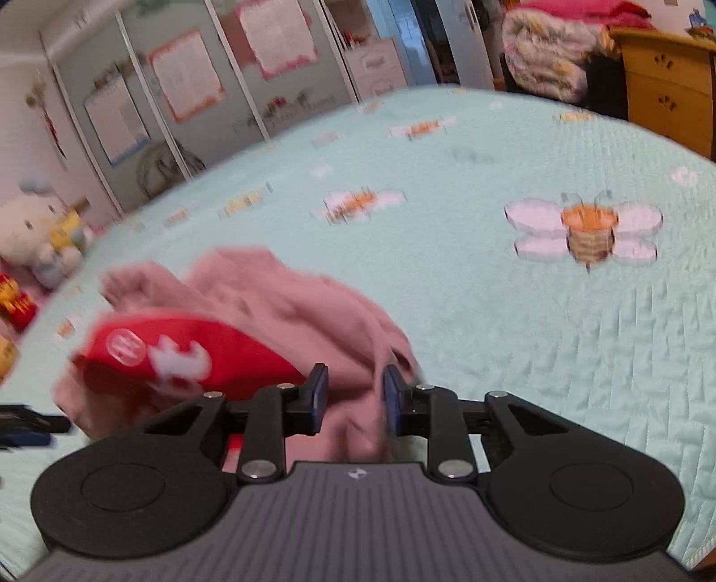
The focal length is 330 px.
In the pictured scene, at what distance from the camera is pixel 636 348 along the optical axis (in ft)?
0.549

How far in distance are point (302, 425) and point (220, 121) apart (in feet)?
8.386

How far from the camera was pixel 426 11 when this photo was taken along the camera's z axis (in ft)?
7.852

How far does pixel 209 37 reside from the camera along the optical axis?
5.462 ft

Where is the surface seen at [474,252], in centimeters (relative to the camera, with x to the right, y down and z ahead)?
(11.1, -3.8, 31.3)

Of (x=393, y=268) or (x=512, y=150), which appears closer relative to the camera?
(x=393, y=268)

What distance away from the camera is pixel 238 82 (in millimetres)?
1923

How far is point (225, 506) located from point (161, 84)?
107.48 inches

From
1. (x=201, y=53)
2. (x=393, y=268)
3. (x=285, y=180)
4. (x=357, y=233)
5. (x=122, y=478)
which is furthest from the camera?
(x=201, y=53)

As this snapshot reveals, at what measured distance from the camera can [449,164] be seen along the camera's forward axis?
0.511m

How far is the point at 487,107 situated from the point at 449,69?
113.65 inches

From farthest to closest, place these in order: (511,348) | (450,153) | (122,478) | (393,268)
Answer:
1. (450,153)
2. (393,268)
3. (511,348)
4. (122,478)

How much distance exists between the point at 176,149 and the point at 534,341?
8.712 ft

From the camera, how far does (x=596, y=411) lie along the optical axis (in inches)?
5.99

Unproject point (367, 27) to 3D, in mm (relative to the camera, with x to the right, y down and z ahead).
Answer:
(54, -2133, 2088)

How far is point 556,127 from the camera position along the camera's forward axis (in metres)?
0.512

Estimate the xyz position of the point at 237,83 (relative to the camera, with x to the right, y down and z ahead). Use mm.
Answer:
(-871, -1472, 1926)

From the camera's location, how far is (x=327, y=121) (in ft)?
4.103

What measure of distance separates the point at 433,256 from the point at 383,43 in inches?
93.34

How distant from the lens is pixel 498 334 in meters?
0.228

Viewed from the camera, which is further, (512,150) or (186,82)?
(186,82)

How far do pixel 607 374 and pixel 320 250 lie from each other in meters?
0.346

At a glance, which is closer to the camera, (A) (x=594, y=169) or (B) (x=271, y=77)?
(A) (x=594, y=169)
